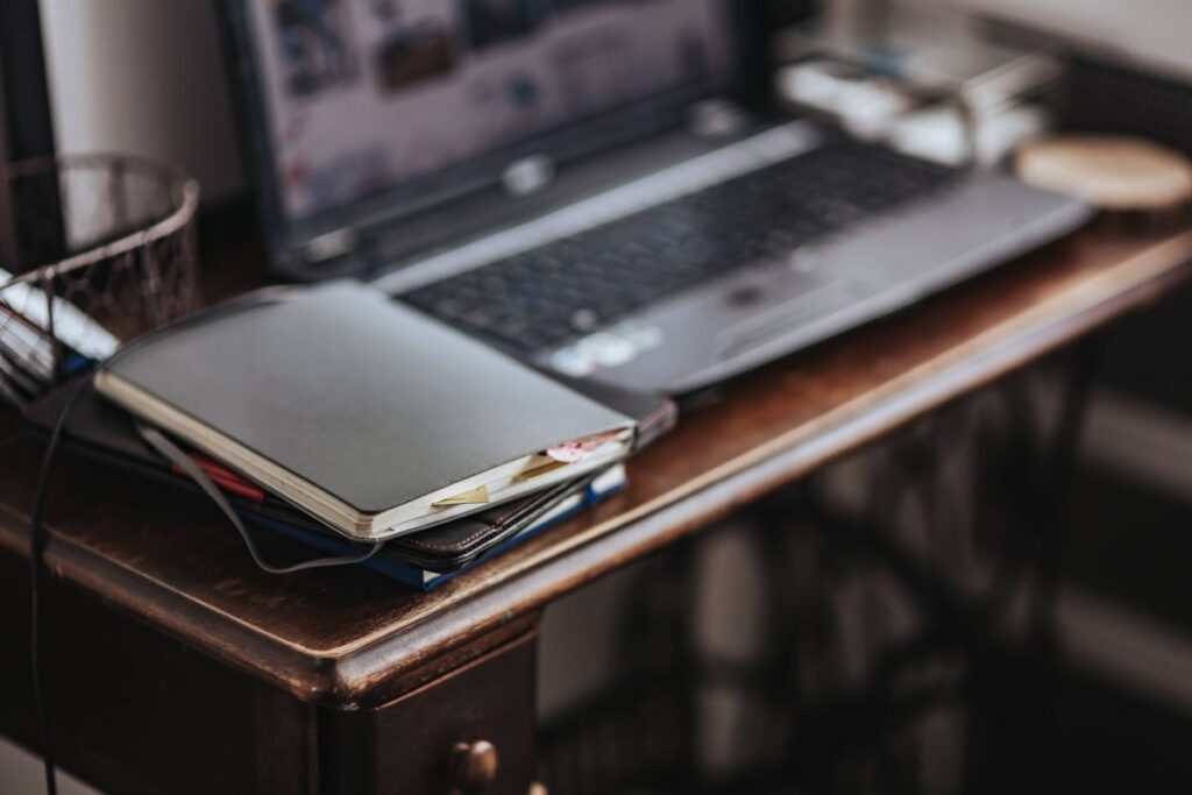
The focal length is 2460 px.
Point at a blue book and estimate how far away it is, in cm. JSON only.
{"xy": [463, 539], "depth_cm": 98.9}
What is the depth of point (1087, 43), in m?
1.532
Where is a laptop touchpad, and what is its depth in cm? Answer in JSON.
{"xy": [787, 317], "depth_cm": 118.3}
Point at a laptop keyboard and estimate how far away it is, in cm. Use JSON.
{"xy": [673, 247], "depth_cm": 125.4}
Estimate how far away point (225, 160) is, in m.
1.322
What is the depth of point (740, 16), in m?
1.424
